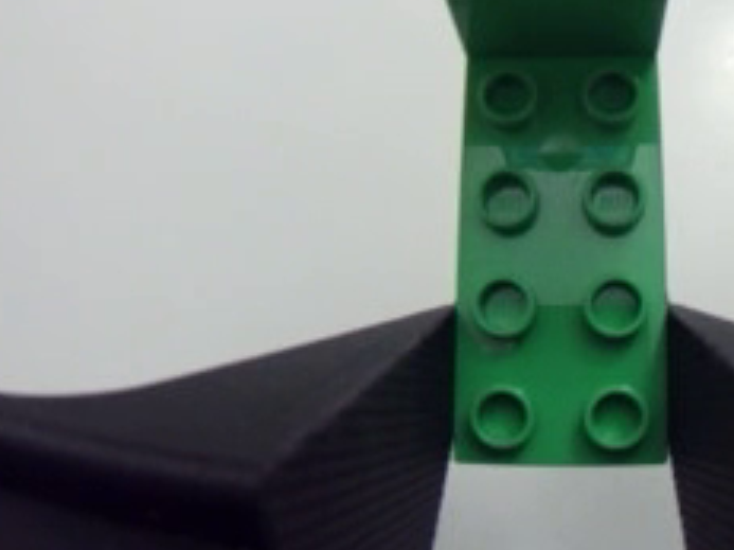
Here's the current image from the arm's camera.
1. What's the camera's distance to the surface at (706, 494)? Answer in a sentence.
In camera coordinates, the surface at (706, 494) has a depth of 7.5 centimeters.
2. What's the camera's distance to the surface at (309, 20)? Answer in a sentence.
In camera coordinates, the surface at (309, 20) has a depth of 32.1 centimeters.
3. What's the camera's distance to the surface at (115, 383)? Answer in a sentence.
In camera coordinates, the surface at (115, 383) has a depth of 29.6 centimeters.
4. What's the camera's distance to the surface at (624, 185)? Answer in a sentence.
In camera coordinates, the surface at (624, 185) has a depth of 10.0 centimeters.
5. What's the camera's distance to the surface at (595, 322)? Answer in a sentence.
In camera coordinates, the surface at (595, 322) has a depth of 9.6 centimeters.
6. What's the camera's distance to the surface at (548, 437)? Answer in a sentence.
In camera coordinates, the surface at (548, 437) has a depth of 9.9 centimeters.
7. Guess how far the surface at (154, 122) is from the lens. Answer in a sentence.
Looking through the camera, the surface at (154, 122) is about 33.2 centimeters away.
